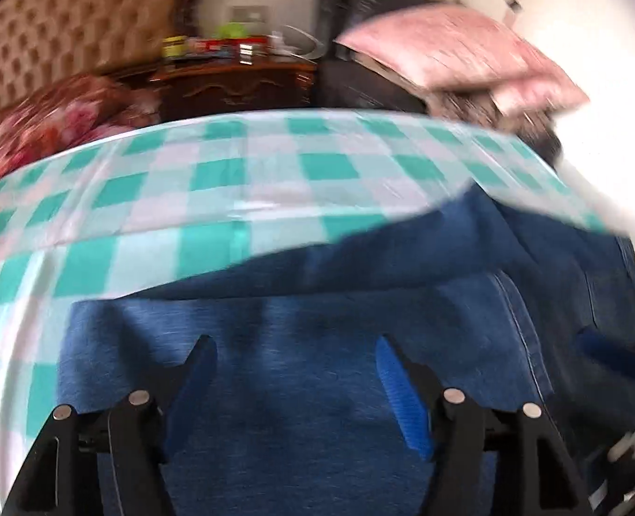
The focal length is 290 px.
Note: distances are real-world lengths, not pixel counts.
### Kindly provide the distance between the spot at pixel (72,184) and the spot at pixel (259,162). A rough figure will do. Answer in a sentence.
They're about 25 cm apart.

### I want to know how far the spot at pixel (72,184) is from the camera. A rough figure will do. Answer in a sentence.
It's 26 cm away.

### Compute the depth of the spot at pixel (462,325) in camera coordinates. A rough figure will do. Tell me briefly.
16 cm from the camera.

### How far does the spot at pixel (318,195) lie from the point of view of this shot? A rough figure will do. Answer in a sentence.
It's roughly 26 cm from the lens.

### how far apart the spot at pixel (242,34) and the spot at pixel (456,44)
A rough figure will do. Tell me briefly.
About 85 cm apart.

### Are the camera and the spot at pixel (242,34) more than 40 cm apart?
yes

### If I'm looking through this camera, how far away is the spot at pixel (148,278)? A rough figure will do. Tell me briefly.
Around 18 cm.

